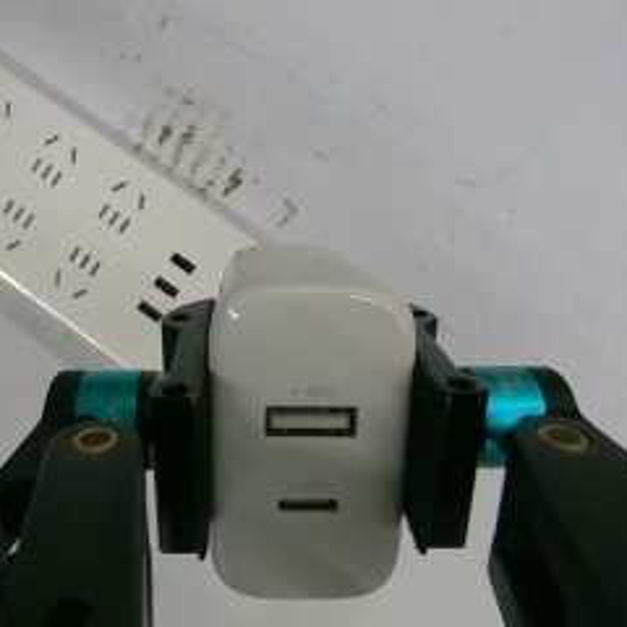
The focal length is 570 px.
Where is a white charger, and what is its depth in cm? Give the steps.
Position in the image: (314, 333)
Edges: (215, 421), (406, 421)
Size in pixels = 406 − 215 = 191 px
Real size ≈ 2.9 cm
Distance = focal length × real size / size in pixels = 570 × 2.9 / 191 = 8.7 cm
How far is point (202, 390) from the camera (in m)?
0.08
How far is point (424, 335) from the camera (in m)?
0.10
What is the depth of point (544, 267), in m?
0.28
